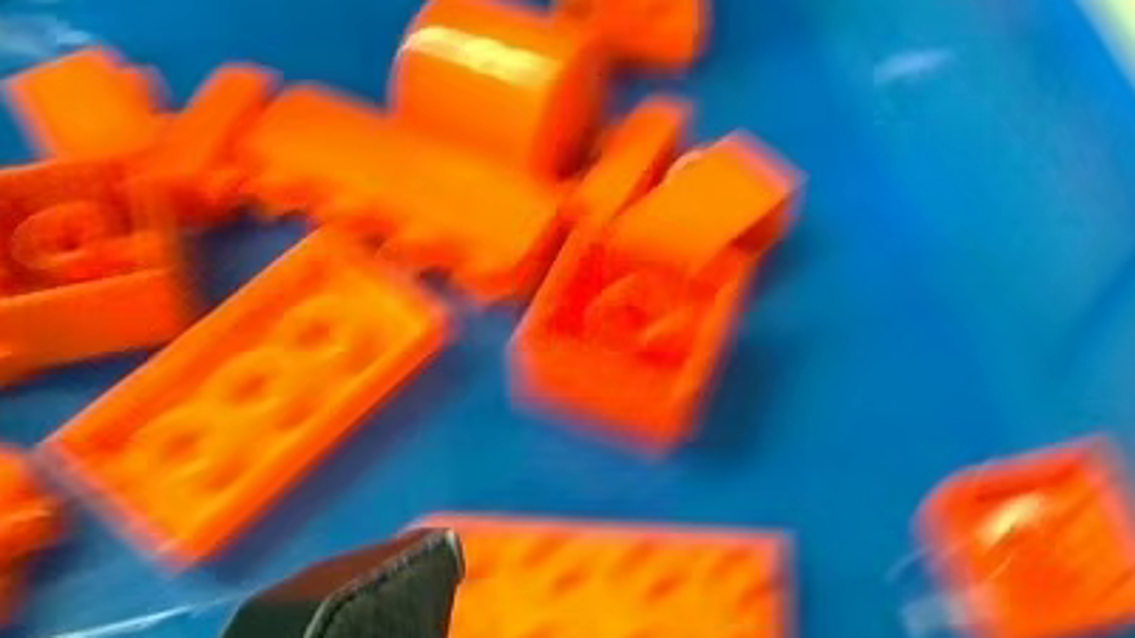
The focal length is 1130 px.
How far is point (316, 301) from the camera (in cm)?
19.5
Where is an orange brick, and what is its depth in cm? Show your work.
Location: (234, 409)
Edge pixels: (109, 512), (401, 279)
Size in pixels = sqrt((401 - 109)**2 + (512 - 279)**2) = 374 px
True size ~ 6.2 cm
Distance = focal length * true size / size in pixels = 1130 * 6.2 / 374 = 18.7 cm
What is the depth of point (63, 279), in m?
0.190
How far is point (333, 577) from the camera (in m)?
0.082
